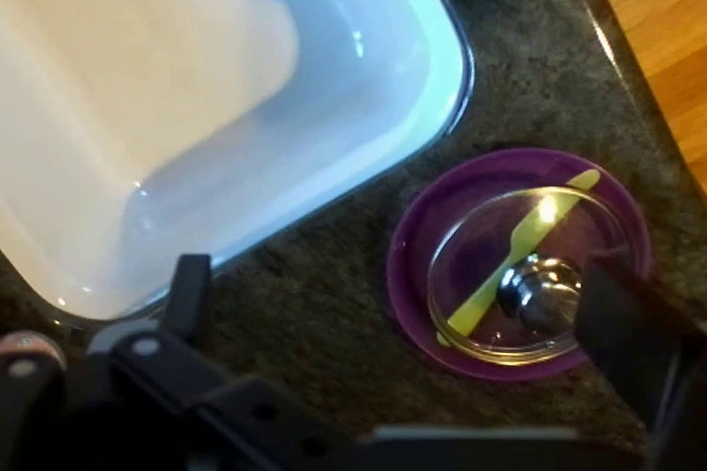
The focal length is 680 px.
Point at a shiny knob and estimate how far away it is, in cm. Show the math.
Position in the image: (541, 294)
Endpoints: (530, 331), (545, 259)
Size in the image = √((545 − 530)² + (331 − 259)²) = 74 px
Actual size ≈ 5.3 cm
Distance = focal length × actual size / size in the image = 680 × 5.3 / 74 = 48.7 cm
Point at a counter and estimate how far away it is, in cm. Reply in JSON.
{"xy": [306, 319], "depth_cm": 55.1}
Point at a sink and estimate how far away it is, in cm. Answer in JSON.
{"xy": [371, 104], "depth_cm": 60.8}
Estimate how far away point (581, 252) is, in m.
0.493
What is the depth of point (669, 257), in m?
0.501
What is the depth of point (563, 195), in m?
0.482
